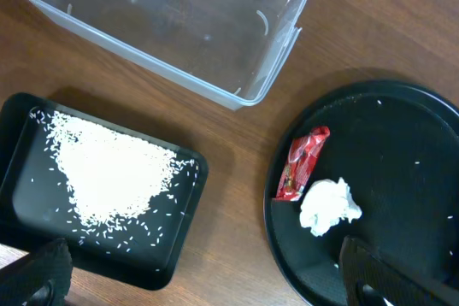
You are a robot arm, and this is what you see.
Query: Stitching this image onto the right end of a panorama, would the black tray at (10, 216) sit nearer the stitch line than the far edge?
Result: Yes.
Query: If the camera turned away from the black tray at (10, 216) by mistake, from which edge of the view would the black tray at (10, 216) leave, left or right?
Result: Left.
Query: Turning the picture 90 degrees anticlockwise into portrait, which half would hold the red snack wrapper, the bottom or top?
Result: Top.
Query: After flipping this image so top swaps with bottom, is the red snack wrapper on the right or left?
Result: Right.
